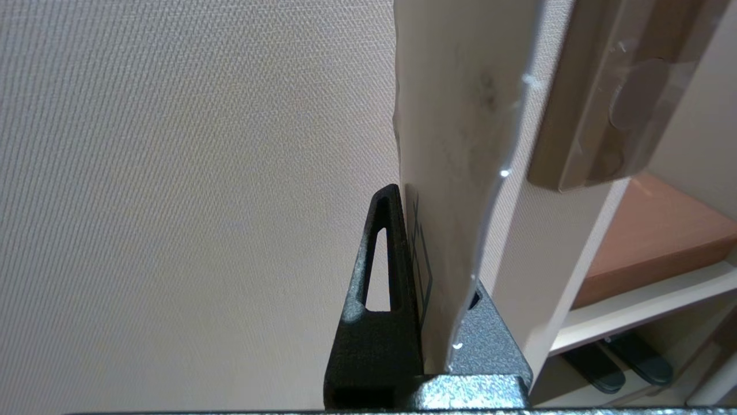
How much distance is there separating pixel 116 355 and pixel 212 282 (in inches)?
2.50

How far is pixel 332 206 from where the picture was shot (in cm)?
18.0

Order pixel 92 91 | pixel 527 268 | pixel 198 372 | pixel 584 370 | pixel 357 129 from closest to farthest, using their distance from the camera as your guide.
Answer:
pixel 92 91 < pixel 357 129 < pixel 198 372 < pixel 527 268 < pixel 584 370

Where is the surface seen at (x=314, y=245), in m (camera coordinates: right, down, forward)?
(-0.028, 0.016, 0.190)

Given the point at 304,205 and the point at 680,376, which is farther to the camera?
the point at 680,376

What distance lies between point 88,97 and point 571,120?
0.672 ft

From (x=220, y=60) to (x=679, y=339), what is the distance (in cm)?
115.1

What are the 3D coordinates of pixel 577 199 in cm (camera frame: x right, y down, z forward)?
(14.0, -0.9, 24.9)

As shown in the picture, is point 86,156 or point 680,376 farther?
point 680,376

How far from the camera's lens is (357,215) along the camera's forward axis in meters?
0.189

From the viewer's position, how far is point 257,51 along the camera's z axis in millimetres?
133

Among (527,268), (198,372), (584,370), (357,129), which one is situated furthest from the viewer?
(584,370)

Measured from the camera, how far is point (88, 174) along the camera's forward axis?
0.138 meters

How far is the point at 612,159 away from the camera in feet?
0.677

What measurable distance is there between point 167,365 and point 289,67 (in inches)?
6.69

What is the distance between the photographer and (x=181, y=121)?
0.138m

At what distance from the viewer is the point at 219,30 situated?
12.7cm

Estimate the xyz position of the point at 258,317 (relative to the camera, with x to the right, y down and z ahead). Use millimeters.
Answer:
(-60, 57, 204)

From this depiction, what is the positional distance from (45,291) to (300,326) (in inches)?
4.74

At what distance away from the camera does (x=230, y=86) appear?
0.137 meters

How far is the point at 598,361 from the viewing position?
0.923m

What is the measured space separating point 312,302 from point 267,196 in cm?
7.6

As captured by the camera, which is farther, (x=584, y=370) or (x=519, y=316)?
(x=584, y=370)
